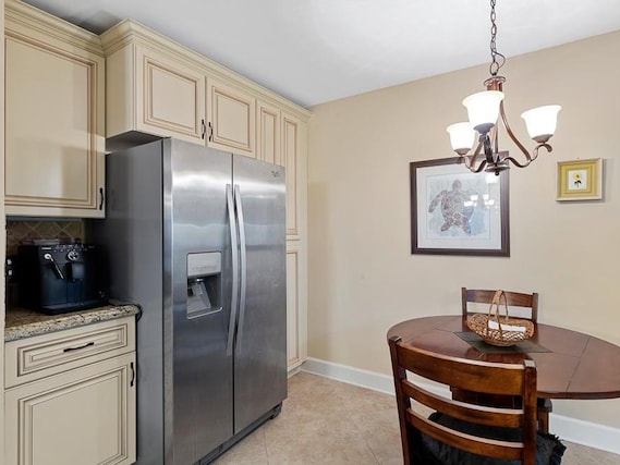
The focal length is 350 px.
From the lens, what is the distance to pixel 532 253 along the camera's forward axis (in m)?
2.27

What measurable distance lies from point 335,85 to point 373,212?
3.52ft

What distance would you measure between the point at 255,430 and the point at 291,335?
2.74 ft

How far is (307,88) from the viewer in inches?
111

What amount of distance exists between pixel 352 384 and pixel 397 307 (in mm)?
789

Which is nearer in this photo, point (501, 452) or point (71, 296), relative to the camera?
point (501, 452)

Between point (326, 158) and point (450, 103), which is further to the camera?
point (326, 158)

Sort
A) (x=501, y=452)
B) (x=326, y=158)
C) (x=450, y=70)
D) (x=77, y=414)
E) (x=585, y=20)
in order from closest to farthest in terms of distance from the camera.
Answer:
(x=501, y=452), (x=77, y=414), (x=585, y=20), (x=450, y=70), (x=326, y=158)

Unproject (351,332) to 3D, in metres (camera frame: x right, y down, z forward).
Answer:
(0.36, 0.87, 3.00)

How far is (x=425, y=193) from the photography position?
2639mm

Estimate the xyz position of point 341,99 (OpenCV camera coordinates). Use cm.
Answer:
(28, -117, 305)

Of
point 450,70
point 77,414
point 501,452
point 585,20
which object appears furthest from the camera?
point 450,70

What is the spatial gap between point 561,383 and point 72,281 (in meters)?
2.12

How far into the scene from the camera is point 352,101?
300 centimetres

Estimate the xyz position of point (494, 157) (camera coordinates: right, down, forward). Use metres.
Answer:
(0.83, -0.34, 1.55)

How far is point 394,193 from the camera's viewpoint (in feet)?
9.15

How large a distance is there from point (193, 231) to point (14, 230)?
102 centimetres

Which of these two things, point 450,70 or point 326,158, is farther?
point 326,158

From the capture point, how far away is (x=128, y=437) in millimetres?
1767

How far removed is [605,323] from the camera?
2058mm

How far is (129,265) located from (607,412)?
9.46 feet

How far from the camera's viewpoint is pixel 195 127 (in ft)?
7.18

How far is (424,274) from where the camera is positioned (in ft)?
8.72
